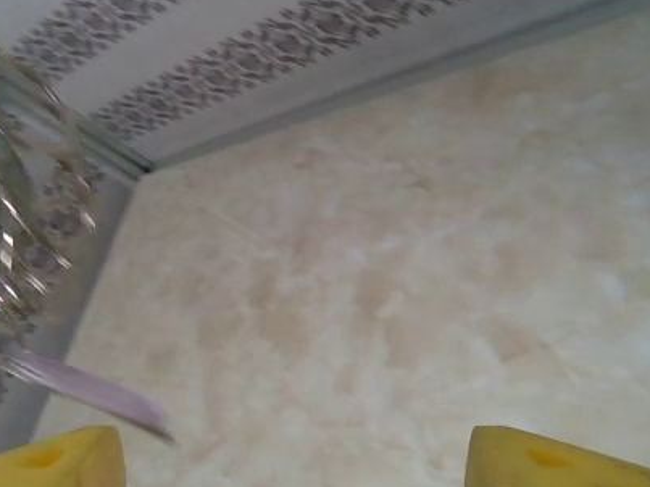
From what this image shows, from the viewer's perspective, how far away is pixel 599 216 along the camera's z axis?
0.406m

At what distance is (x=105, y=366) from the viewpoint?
2.382ft

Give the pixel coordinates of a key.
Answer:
(94,389)

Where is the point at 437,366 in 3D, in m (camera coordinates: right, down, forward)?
(0.075, 0.082, 0.433)

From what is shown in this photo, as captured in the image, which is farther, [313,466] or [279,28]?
[279,28]

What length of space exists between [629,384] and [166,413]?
41.6 cm

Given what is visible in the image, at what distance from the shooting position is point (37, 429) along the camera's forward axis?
76.3 cm

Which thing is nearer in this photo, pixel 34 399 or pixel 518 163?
pixel 518 163

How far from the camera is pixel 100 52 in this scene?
0.732 m

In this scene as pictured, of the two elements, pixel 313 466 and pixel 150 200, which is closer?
pixel 313 466

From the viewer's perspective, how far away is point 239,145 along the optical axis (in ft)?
2.496

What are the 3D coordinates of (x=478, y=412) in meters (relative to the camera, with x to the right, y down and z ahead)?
(0.094, 0.103, 0.399)

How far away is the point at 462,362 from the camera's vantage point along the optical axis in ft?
1.386

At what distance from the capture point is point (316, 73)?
2.215 ft

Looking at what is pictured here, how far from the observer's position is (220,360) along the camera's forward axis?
1.939 ft

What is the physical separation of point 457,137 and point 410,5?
0.444ft

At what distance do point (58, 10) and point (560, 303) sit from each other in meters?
0.600

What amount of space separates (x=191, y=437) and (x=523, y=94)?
40.4 centimetres
